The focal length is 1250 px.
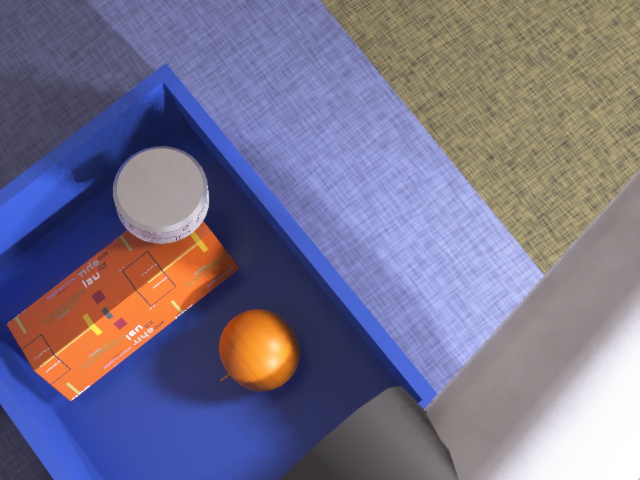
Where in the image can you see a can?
(161, 194)

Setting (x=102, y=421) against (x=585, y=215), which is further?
(x=585, y=215)

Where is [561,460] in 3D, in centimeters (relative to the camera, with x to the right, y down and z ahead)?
(9.1, 8.3, 47.0)

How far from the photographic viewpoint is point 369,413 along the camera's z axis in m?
0.464

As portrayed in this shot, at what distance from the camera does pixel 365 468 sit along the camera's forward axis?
1.477ft

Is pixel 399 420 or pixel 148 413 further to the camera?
pixel 148 413

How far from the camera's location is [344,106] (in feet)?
4.102

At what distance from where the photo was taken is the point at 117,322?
1.144 meters

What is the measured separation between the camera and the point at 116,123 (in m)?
1.152

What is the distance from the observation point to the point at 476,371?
0.499 meters

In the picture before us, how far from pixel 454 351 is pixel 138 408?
0.305 metres

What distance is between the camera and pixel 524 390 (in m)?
0.481

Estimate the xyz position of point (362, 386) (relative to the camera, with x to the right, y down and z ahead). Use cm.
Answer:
(4.0, 13.8, 117.7)

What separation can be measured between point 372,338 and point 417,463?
611 millimetres

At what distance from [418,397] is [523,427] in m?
0.606

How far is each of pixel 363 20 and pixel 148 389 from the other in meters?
1.023

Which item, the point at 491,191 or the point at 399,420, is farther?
the point at 491,191

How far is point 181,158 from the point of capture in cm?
113.3
